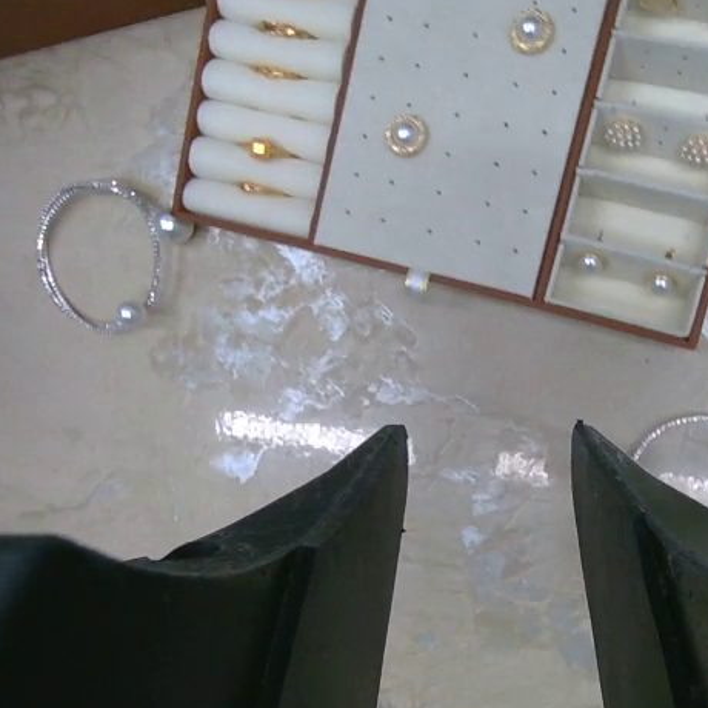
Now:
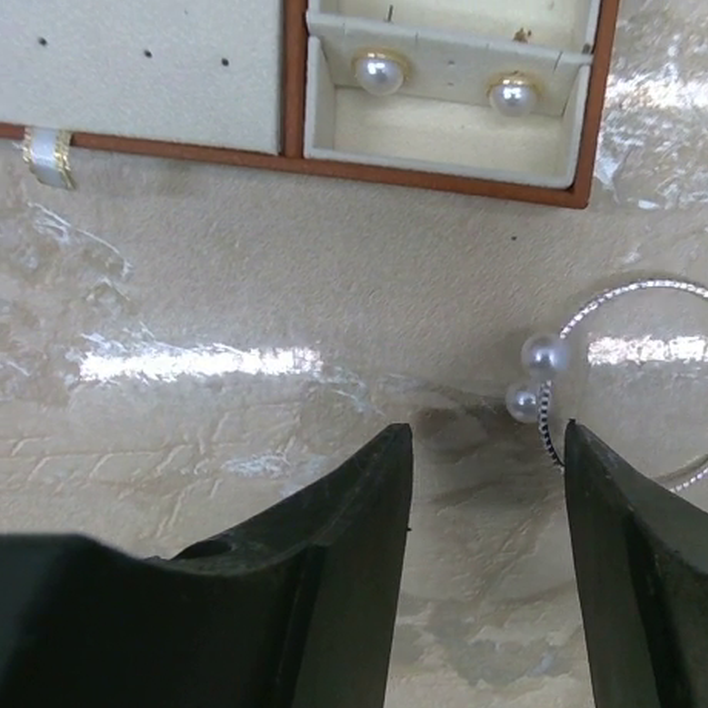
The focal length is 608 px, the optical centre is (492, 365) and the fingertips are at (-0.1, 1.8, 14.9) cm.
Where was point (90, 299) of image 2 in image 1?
[392, 358]
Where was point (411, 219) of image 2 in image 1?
[589, 341]
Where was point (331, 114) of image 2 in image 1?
[558, 280]
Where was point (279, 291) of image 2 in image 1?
[501, 370]
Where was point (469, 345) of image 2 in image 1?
[607, 422]
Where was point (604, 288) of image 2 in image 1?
[698, 399]
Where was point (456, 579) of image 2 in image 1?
[572, 579]
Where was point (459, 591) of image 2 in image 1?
[573, 589]
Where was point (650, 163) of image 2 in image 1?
out of view
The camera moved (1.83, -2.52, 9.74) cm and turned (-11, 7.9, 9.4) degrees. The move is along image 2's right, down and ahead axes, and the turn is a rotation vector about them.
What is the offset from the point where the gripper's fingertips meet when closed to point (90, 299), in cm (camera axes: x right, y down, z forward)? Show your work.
Same point in image 1: (392, 358)
Lens distortion: small
Corrected for the turn = (392, 358) rotated by (11, -7.9, -9.4) degrees = (291, 262)
Disparity in x = 291 − 90 = 201 px
Pixels from centre = 291 − 492 = -201 px
Depth = (focal length × move right − pixels from centre × move ahead) / disparity = (608 × 1.83 − (-201) × 9.74) / 201 = (1112.64 − (-1957.74)) / 201 = 3070.38 / 201 = 15.3 cm
Right of the camera ≈ -10.3 cm
Down from the camera ≈ -1.7 cm
Offset = (right, down, depth) − fingertips = (-10.3, -1.7, 15.3) − (-0.1, 1.8, 14.9) = (-10.2, -3.5, 0.4) cm
If I closed now, would that point be between the fingertips? no
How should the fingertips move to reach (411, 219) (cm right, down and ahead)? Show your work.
Same point in image 1: (589, 341)
Lens distortion: small
Corrected for the turn = (589, 341) rotated by (11, -7.9, -9.4) degrees = (491, 214)
Disparity in x = 491 − 411 = 80 px
Pixels from centre = 491 − 492 = -1 px
Depth = (focal length × move right − pixels from centre × move ahead) / disparity = (608 × 1.83 − (-1) × 9.74) / 80 = (1112.64 − (-9.74)) / 80 = 1122.38 / 80 = 14.0 cm
Right of the camera = (x − centre x) × depth / focal length = (411 − 492) × 14.0 / 608 = -1.9 cm
Down from the camera = (y − centre y) × depth / focal length = (219 − 365) × 14.0 / 608 = -3.4 cm
Offset = (right, down, depth) − fingertips = (-1.9, -3.4, 14.0) − (-0.1, 1.8, 14.9) = (-1.8, -5.2, -0.9) cm
If I closed now, would that point be between the fingertips? no
